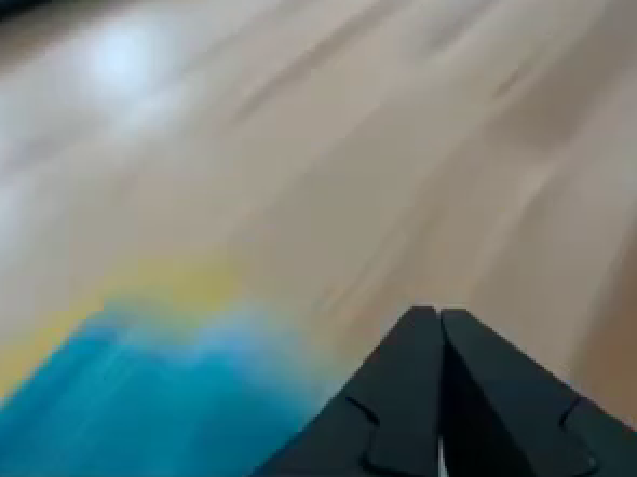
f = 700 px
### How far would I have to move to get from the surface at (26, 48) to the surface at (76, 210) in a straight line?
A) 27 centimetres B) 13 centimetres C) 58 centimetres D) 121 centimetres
B)

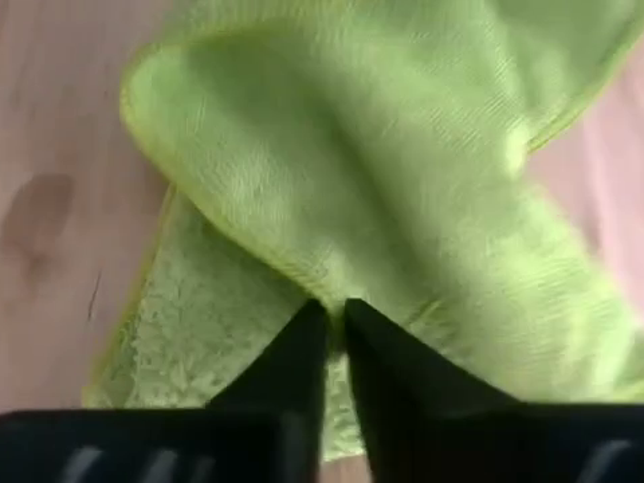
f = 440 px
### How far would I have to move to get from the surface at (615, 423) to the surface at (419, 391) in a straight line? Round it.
3 centimetres.

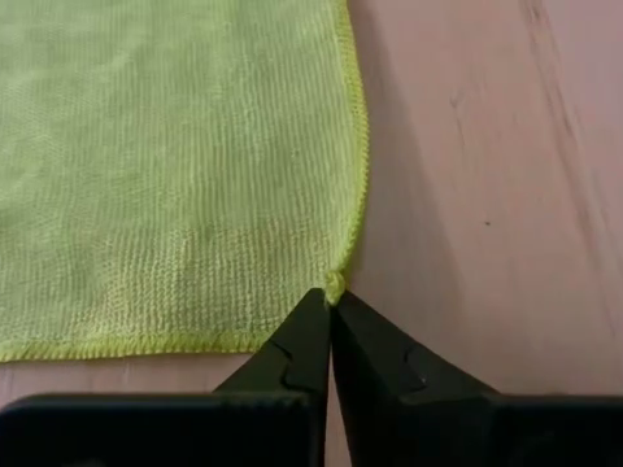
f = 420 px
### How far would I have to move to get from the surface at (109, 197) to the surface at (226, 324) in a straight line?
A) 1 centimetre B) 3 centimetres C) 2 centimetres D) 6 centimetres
D)

